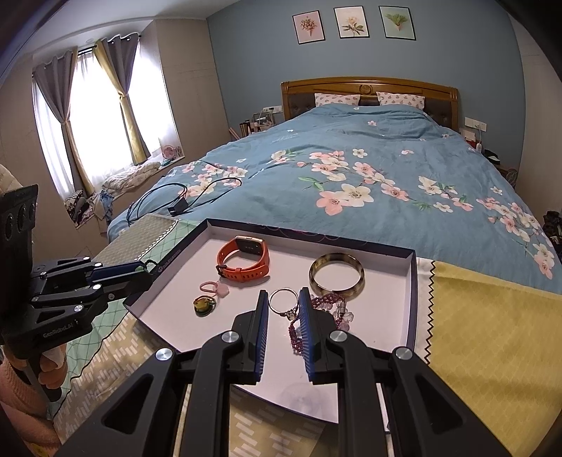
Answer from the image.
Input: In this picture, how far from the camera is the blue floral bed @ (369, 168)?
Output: 65.9cm from the camera.
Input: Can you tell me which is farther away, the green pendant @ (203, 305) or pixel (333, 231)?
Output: I'd go with pixel (333, 231).
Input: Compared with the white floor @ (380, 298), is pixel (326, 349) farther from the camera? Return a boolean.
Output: false
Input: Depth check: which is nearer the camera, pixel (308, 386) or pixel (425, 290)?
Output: Pixel (308, 386) is nearer the lens.
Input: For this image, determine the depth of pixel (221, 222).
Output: Around 31.9cm.
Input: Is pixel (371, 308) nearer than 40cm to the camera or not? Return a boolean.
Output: true
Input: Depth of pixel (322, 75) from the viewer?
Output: Roughly 168.1cm.
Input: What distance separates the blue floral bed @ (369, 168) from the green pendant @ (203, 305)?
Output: Around 66.4cm, point to point.
